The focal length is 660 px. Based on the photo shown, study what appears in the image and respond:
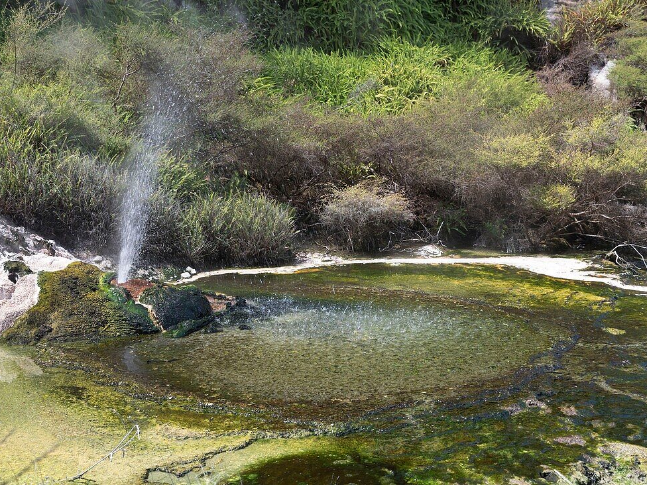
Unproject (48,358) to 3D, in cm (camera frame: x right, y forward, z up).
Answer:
(-219, 523, -92)

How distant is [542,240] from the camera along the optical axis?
38.1 ft

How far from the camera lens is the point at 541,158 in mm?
10957

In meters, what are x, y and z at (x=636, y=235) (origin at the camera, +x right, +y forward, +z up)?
(5.15, 10.80, 0.11)

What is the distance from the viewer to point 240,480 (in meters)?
3.26

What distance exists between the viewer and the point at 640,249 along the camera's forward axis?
11.1 m

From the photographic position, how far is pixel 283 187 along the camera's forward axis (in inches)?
483

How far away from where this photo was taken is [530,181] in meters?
11.3

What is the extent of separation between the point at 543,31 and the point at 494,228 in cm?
1042

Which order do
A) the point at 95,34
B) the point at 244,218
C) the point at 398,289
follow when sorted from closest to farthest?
the point at 398,289 < the point at 244,218 < the point at 95,34

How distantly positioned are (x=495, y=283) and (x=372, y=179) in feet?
13.9

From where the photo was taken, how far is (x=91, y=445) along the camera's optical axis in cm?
361

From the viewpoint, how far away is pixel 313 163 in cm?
1211

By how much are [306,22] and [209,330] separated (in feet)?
45.6

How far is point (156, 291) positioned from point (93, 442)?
2849 millimetres

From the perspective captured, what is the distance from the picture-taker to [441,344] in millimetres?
5683

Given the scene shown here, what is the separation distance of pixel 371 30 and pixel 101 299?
1459cm

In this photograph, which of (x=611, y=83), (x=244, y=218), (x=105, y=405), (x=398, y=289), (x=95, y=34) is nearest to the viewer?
(x=105, y=405)

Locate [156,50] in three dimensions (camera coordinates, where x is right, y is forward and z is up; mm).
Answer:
(-2957, 11595, 3390)

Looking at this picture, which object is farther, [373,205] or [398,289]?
[373,205]

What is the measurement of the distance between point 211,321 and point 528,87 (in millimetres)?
11276

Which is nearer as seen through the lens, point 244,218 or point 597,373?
point 597,373

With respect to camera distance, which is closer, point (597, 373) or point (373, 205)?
point (597, 373)
